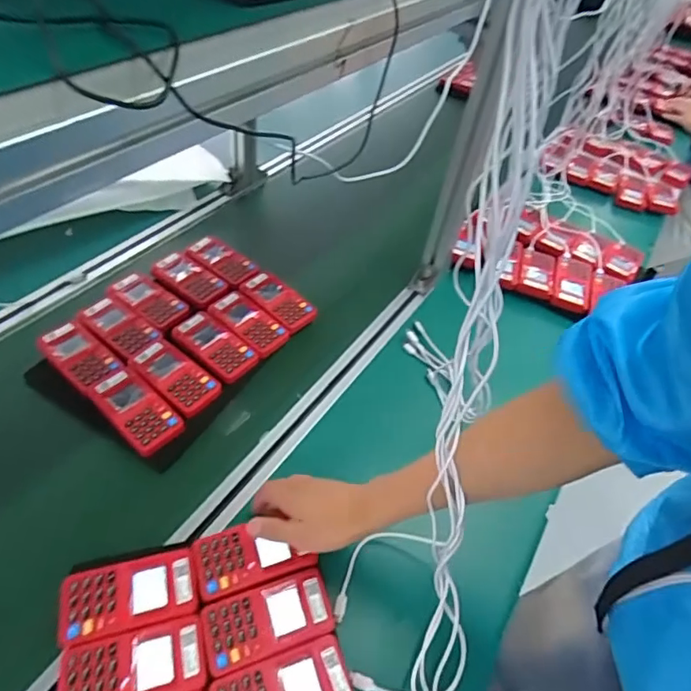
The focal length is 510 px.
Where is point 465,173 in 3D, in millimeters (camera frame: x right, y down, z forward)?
(189, -272, 797)

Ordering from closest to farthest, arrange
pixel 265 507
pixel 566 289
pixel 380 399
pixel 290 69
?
pixel 290 69 < pixel 265 507 < pixel 380 399 < pixel 566 289

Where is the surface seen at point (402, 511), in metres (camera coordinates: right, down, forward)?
(0.054, 0.157, 0.495)

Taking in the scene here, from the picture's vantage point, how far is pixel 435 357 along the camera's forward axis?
2.606 ft

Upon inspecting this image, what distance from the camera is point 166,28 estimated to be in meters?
0.258

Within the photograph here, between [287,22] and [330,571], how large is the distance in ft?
1.781

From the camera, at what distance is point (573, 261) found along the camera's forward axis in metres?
0.942

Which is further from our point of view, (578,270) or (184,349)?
(578,270)

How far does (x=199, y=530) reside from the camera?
1.877ft

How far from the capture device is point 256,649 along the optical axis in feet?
1.612

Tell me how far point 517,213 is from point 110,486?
1.694ft

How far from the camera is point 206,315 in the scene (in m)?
0.753

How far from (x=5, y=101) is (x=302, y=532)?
43.1cm

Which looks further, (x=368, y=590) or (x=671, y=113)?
(x=671, y=113)

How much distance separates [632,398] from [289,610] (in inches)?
14.92

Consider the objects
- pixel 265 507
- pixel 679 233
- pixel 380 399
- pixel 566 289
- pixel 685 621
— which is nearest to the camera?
pixel 685 621

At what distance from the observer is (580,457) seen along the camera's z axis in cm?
42.4

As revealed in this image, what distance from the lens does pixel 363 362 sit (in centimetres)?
77.4

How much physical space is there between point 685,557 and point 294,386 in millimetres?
484

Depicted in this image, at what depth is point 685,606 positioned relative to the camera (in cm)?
38.5

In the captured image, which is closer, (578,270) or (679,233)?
(578,270)

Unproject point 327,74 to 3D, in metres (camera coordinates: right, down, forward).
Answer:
(-0.014, -0.208, 0.383)

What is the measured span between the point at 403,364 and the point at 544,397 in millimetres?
366
